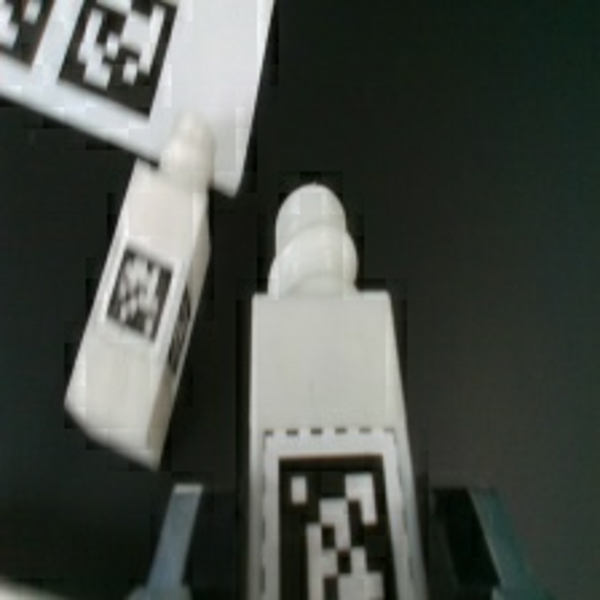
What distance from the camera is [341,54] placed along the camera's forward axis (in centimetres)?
24.7

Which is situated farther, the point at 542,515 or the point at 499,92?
the point at 499,92

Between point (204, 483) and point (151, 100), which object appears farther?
point (151, 100)

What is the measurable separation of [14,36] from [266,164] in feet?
0.44

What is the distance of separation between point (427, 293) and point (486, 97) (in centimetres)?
9.0

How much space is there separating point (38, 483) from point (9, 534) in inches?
0.55

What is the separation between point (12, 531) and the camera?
0.534ft

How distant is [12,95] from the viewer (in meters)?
0.21

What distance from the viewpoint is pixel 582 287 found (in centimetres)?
22.9

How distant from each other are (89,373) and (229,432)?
0.06 meters

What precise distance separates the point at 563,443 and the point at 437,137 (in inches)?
4.30

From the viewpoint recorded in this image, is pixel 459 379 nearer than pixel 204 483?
No

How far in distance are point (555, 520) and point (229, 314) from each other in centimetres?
15.9

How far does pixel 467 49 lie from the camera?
0.861 ft

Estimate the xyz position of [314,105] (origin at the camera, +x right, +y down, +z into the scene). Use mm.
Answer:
(6, -59, 235)

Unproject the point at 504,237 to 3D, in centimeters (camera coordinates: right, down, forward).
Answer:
(10.9, -1.8, 23.0)

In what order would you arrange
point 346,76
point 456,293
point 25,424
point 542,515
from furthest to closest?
1. point 346,76
2. point 456,293
3. point 542,515
4. point 25,424

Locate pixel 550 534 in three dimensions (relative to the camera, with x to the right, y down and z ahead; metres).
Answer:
(0.111, 0.061, 0.192)

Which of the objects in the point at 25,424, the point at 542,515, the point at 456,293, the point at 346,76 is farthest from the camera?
the point at 346,76

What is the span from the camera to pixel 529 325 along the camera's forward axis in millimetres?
218

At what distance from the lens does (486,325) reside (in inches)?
8.46

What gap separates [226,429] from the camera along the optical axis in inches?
7.25

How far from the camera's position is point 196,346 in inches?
7.54
